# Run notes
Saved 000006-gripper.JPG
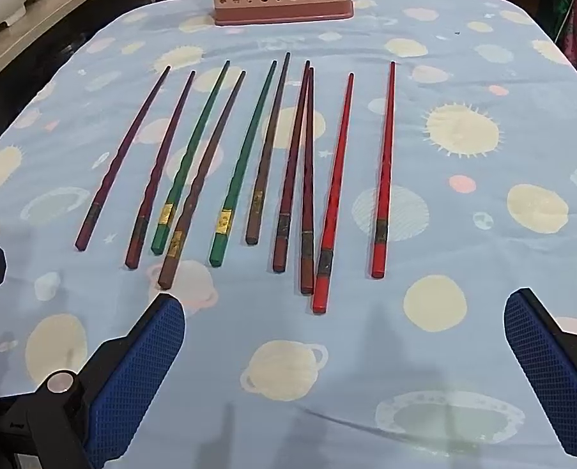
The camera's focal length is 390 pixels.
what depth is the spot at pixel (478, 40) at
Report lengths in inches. about 15.2 in
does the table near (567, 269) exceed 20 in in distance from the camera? no
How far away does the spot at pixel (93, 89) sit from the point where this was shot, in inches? about 15.9 in
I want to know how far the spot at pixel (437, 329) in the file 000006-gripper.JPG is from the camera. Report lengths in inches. about 7.8 in
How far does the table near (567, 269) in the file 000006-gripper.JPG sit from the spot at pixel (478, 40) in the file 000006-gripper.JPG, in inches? about 12.5 in
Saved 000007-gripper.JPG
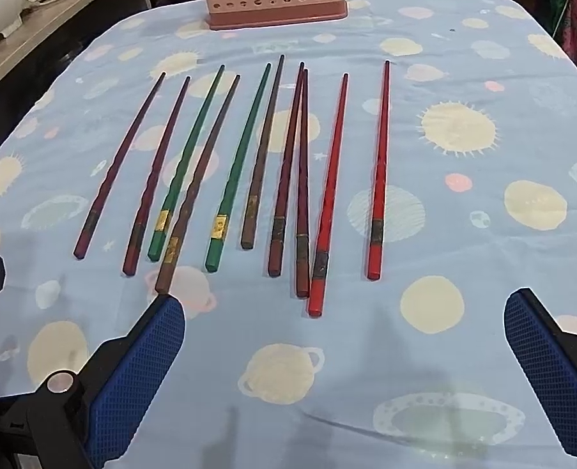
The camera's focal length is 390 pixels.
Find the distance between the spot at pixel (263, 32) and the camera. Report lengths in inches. about 17.4 in
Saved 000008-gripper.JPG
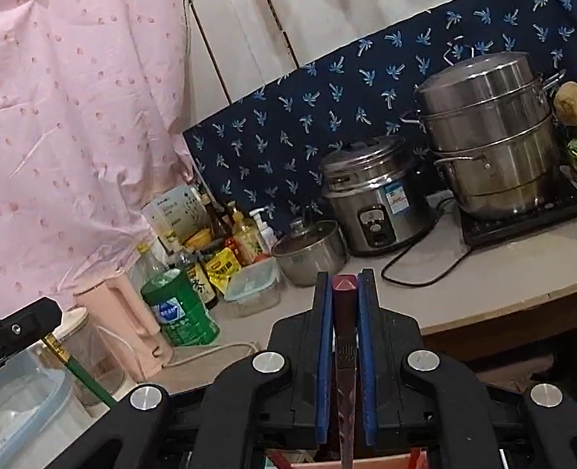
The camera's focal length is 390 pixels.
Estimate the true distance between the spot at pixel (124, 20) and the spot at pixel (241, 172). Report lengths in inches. about 26.1 in
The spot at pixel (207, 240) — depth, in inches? about 49.7 in
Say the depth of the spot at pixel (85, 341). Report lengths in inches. about 27.8 in
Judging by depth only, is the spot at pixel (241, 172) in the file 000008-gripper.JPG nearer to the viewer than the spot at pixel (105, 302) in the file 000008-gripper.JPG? no
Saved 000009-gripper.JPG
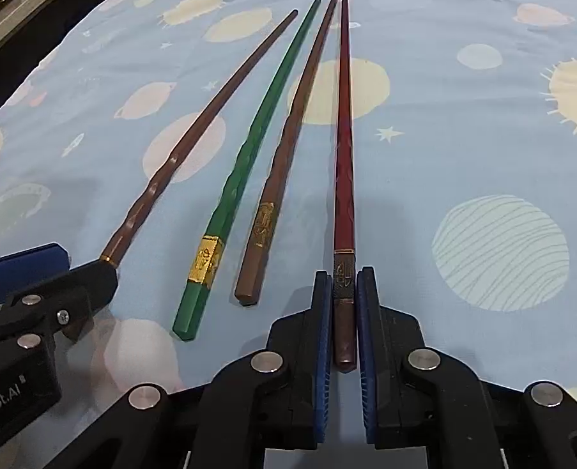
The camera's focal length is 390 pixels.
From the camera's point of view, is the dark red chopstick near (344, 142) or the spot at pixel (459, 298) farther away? the dark red chopstick near (344, 142)
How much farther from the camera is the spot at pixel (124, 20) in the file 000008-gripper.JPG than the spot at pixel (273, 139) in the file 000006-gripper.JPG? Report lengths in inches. 29.5 in
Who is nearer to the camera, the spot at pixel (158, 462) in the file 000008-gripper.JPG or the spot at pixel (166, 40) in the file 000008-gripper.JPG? the spot at pixel (158, 462) in the file 000008-gripper.JPG
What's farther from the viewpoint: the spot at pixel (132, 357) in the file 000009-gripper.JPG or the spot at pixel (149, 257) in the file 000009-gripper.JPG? the spot at pixel (149, 257) in the file 000009-gripper.JPG
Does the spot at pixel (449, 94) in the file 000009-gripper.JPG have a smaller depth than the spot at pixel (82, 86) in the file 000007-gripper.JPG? yes
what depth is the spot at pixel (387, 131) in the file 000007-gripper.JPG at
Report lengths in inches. about 11.7 in
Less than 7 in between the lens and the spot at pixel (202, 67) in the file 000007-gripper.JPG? no
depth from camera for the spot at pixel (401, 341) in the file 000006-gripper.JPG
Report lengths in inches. about 7.8 in
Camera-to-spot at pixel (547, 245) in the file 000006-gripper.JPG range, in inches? about 8.5 in
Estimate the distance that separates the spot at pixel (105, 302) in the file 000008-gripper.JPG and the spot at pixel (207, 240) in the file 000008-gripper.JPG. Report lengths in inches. about 20.4 in
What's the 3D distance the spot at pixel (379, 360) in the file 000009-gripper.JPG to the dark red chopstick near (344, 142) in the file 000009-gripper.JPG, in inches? about 4.3 in
